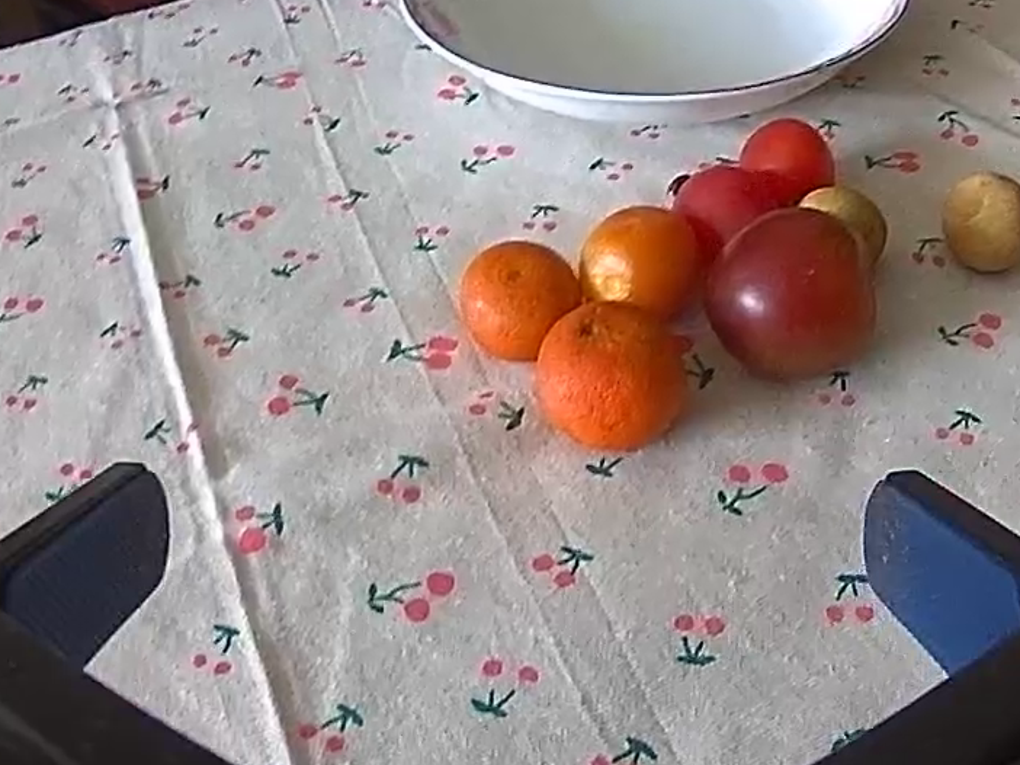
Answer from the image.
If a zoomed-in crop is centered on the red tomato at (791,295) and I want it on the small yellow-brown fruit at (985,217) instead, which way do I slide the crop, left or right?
right
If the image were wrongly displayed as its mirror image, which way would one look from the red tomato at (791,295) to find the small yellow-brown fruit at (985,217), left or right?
left
